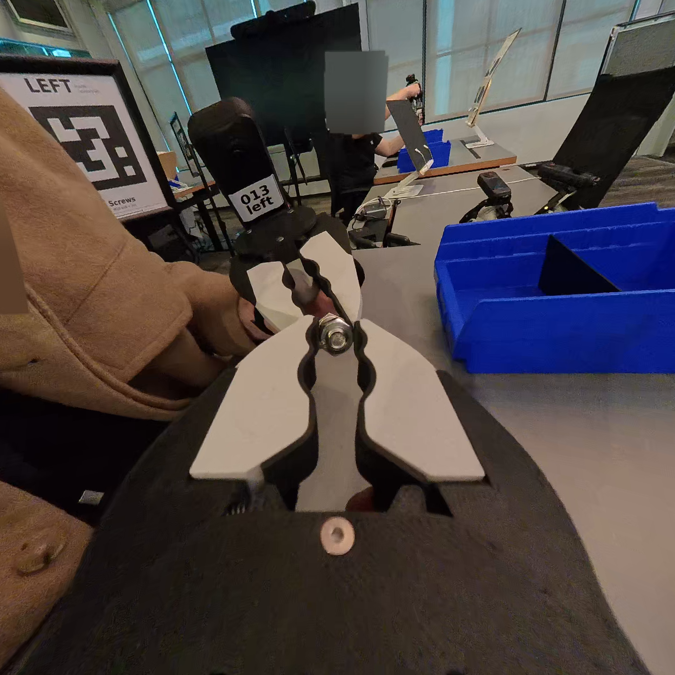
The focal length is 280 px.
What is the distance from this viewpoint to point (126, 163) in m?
0.68

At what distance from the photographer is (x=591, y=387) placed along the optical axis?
276mm

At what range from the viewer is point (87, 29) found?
3740 millimetres

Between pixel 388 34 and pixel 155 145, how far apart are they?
3.94m

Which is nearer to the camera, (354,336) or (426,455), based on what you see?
(426,455)

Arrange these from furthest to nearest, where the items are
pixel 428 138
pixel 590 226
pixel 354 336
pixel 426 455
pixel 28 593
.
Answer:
pixel 428 138, pixel 590 226, pixel 28 593, pixel 354 336, pixel 426 455

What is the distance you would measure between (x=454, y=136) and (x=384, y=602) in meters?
5.31

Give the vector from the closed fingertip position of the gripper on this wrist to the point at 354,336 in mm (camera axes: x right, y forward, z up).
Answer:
(8, -13, -7)

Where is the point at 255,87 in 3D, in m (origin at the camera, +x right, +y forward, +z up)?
(-0.941, 3.246, 2.863)

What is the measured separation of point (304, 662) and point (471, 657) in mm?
23

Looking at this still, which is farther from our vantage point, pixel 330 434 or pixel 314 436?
pixel 330 434

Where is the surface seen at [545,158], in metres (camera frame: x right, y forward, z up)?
(2.955, 4.024, 2.540)

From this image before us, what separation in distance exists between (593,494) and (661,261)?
14.32 inches

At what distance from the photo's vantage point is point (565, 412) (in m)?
0.26

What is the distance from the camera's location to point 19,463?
0.599 feet

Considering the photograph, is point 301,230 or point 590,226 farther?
point 590,226

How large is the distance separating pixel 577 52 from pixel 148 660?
573.4cm

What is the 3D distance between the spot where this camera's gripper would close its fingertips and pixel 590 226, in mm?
432

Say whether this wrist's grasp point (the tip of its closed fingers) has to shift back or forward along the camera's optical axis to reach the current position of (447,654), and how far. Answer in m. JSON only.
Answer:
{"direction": "back", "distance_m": 0.106}

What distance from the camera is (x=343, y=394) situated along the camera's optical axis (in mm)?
322

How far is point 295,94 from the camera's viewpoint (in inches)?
126.39

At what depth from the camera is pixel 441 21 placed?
11.576 ft

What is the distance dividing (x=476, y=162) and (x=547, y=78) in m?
3.73

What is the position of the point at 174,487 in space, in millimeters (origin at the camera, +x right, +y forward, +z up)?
(-35, 61, -32)

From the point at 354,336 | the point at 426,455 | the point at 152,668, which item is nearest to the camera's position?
the point at 152,668

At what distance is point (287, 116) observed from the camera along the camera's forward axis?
334.6 centimetres

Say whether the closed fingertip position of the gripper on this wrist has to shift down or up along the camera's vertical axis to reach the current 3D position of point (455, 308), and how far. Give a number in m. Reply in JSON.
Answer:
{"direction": "up", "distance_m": 0.026}
